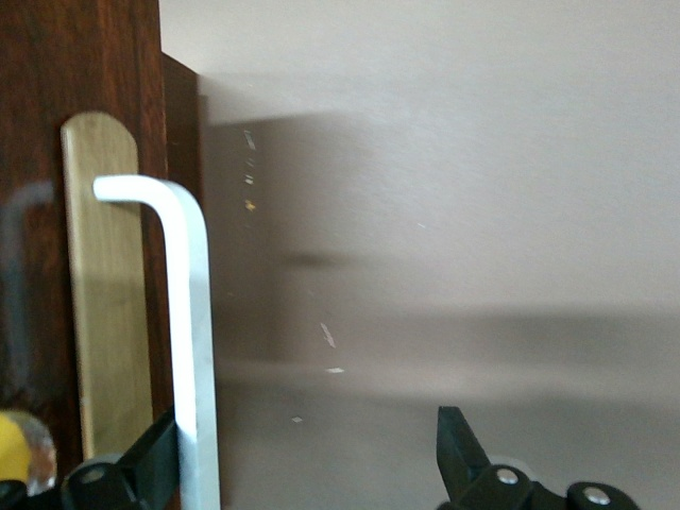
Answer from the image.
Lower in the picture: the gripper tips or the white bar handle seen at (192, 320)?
the gripper tips

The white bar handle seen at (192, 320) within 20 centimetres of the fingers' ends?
yes

